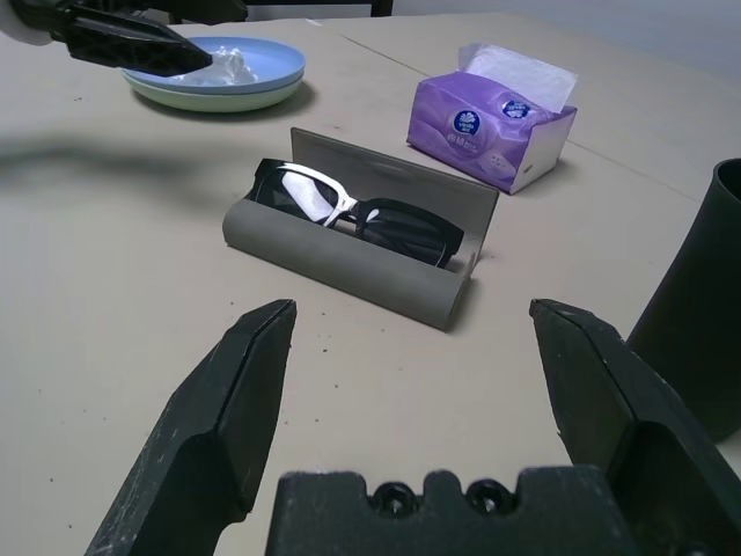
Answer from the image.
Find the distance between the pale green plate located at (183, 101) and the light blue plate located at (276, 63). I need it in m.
I'd say 0.158 meters.
